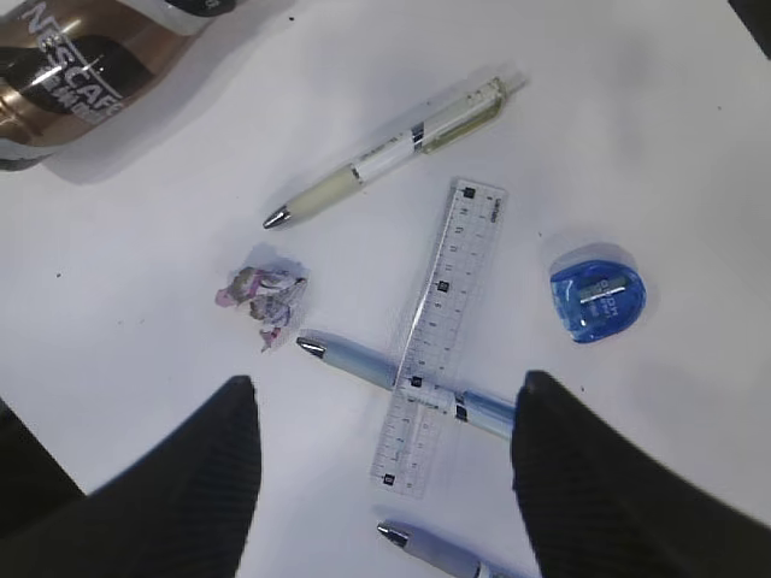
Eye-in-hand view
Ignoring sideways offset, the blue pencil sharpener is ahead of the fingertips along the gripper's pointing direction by 15.1 cm.
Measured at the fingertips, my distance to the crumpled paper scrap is 17.8 cm.
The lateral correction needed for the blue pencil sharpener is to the right.
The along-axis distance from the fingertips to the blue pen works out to 15.7 cm.
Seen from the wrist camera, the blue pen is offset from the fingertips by 1.3 cm left.
